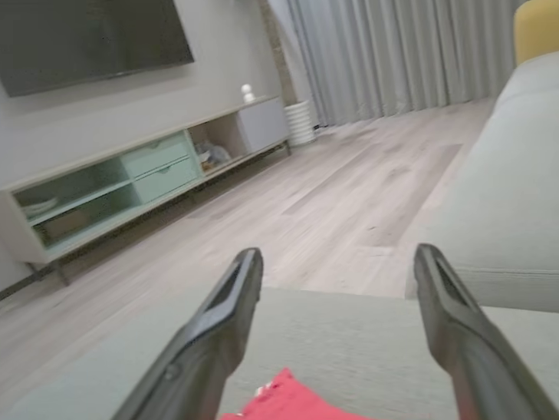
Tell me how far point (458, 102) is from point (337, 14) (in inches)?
54.74

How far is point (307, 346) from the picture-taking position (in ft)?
1.19

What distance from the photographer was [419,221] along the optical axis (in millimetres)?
1365

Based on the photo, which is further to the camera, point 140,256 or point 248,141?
point 248,141

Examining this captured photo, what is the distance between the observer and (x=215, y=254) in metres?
1.70

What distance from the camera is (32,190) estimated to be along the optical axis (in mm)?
2002

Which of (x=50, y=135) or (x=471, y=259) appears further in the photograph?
(x=50, y=135)

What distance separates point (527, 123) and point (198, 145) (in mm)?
2258

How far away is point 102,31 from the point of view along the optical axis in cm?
229.0

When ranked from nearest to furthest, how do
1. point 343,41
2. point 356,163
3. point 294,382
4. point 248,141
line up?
1. point 294,382
2. point 356,163
3. point 248,141
4. point 343,41

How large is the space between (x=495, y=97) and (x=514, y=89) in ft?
6.24

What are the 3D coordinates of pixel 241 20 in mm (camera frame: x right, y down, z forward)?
(-302, -1578, 3295)

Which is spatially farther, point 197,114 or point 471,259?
point 197,114

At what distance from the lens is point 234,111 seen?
2729mm

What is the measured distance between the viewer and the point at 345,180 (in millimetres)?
2099

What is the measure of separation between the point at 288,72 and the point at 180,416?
11.634 feet

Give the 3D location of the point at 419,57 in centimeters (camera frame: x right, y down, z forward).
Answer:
(123.9, -136.1, 328.7)

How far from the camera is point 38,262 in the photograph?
2077 mm

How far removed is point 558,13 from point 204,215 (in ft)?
7.66

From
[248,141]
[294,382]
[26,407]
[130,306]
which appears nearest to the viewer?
[294,382]

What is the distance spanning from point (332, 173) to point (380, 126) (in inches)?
46.63

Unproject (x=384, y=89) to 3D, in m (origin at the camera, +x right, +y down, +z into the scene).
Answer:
(1.008, -1.156, 3.581)

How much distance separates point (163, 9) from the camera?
260.8cm
